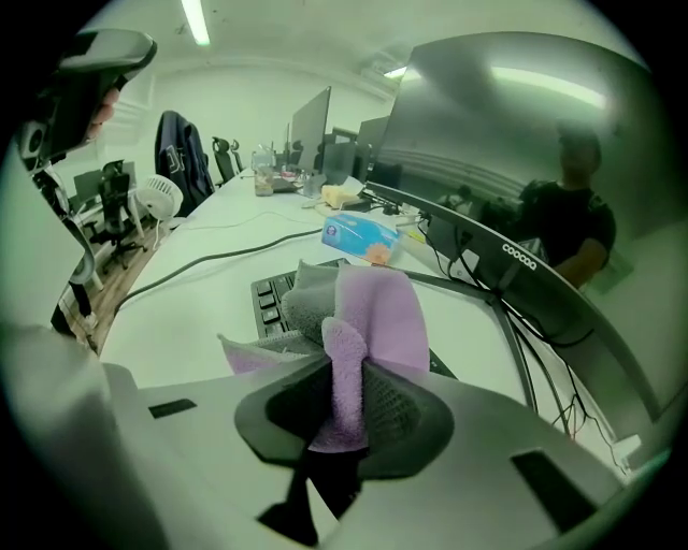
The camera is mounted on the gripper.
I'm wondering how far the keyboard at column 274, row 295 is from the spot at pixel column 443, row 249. It comes to 35 centimeters.
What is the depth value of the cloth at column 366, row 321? 11 centimeters.
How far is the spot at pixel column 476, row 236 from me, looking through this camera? That's 17 centimeters.
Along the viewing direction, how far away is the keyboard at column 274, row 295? Depth: 16 centimeters.
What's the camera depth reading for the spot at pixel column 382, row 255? That's 27 centimeters.
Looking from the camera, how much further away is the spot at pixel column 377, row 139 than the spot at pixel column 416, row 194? 52 centimeters more distance.
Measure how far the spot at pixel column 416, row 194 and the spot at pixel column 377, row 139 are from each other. They're about 84 centimeters apart.
